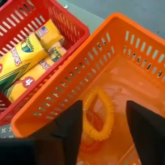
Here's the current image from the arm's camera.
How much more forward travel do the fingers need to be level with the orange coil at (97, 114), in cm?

6.0 cm in the pointing direction.

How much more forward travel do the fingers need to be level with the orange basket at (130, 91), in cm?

7.0 cm in the pointing direction.

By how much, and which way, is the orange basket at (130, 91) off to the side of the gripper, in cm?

3.6 cm right or so.

